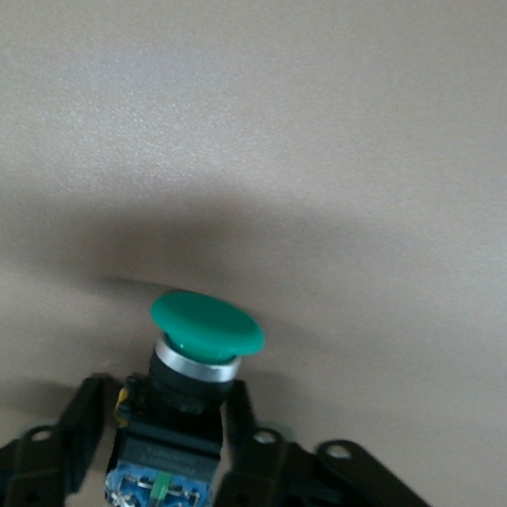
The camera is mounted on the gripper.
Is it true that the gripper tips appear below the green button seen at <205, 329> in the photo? yes
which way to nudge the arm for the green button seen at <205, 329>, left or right right
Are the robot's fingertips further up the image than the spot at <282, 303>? no
